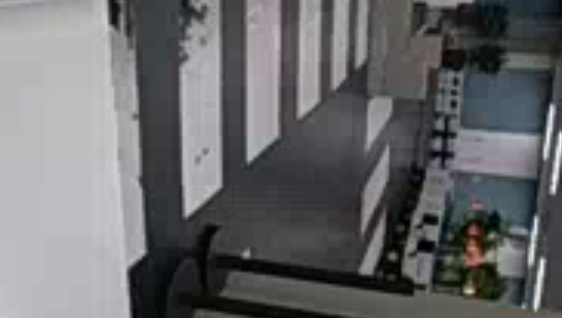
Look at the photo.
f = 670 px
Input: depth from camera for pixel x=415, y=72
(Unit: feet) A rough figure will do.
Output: 22 ft
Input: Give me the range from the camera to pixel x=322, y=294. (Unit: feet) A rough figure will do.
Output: 10 ft
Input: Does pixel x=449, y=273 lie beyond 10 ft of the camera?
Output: yes
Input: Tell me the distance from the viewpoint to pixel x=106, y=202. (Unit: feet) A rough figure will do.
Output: 2 ft
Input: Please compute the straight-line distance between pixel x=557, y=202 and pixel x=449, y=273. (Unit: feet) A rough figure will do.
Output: 8 ft
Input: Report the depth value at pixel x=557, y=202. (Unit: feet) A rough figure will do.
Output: 38 ft
